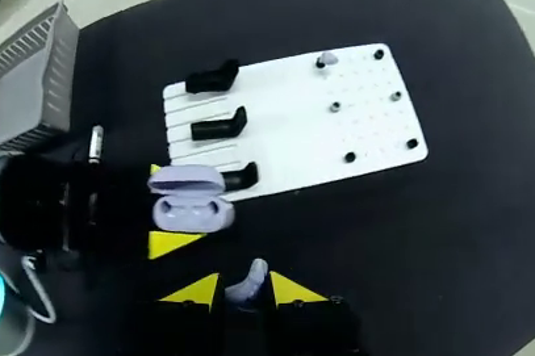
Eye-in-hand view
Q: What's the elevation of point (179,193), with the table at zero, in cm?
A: 13.6 cm
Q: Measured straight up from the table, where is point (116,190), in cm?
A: 12.9 cm
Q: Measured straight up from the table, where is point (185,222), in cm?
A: 13.5 cm
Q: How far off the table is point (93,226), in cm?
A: 13.1 cm
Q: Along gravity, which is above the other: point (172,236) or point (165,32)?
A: Point (172,236)
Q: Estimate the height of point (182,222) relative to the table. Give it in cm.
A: 13.5 cm
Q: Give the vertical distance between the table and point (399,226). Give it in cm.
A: 0.0 cm
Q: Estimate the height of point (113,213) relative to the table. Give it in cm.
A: 12.8 cm
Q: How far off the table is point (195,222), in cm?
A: 13.5 cm
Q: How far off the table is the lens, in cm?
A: 30.2 cm
